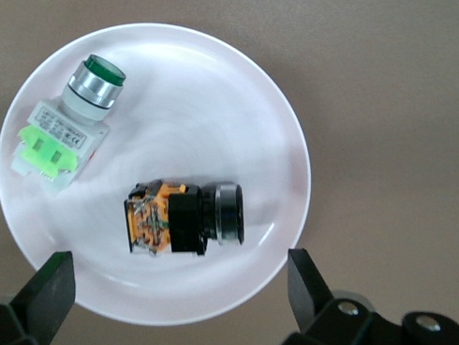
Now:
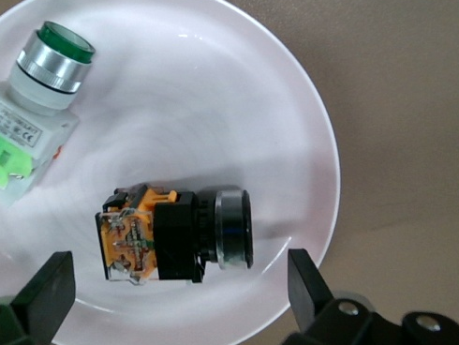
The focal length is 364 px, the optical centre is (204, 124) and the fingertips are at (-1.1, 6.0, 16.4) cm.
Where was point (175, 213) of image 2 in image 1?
[184, 201]
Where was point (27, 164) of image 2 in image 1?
[74, 161]
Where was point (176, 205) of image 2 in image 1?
[185, 195]
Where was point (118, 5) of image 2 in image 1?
[143, 42]
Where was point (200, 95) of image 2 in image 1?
[204, 110]
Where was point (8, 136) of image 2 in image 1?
[61, 140]
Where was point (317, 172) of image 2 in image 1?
[293, 172]
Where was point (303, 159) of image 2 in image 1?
[283, 162]
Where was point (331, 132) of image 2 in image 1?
[303, 141]
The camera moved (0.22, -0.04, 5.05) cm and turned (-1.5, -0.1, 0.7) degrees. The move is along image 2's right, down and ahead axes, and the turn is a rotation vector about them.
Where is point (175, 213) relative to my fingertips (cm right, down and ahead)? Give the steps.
Same point in image 1: (184, 201)
Lens distortion: small
Corrected for the turn = (184, 201) rotated by (1.5, 0.1, -0.7) degrees = (186, 191)
Parallax in y = 191 - 213 = -22 px
Pixels from centre = 191 - 124 = 67 px
Depth = (focal length * move down - pixels from centre * move ahead) / parallax = (364 * (-0.04) - 67 * 5.05) / (-22) = (-14.56 - 338.35) / (-22) = -352.91 / (-22) = 16.0 cm
Right of the camera = (x - centre x) * depth / focal length = (175 - 204) * 16.0 / 364 = -1.3 cm
Down from the camera = (y - centre y) * depth / focal length = (213 - 124) * 16.0 / 364 = 3.9 cm
From the fingertips = (right, down, depth) - fingertips = (-1.3, 3.9, 16.0) - (-1.1, 6.0, 16.4) = (-0.2, -2.1, -0.4) cm
Is that point where the fingertips would close? no
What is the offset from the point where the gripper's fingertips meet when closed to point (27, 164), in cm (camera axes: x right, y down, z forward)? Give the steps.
Same point in image 1: (74, 161)
Lens distortion: small
Corrected for the turn = (74, 161) rotated by (1.5, 0.1, -0.7) degrees = (75, 153)
Parallax in x = 75 - 27 = 48 px
Pixels from centre = 75 - 204 = -129 px
Depth = (focal length * move right - pixels from centre * move ahead) / parallax = (364 * 0.22 - (-129) * 5.05) / 48 = (80.08 - (-651.45)) / 48 = 731.53 / 48 = 15.2 cm
Right of the camera = (x - centre x) * depth / focal length = (27 - 204) * 15.2 / 364 = -7.4 cm
Down from the camera = (y - centre y) * depth / focal length = (164 - 124) * 15.2 / 364 = 1.7 cm
From the fingertips = (right, down, depth) - fingertips = (-7.4, 1.7, 15.2) - (-1.1, 6.0, 16.4) = (-6.3, -4.3, -1.2) cm
Is that point where the fingertips would close? no
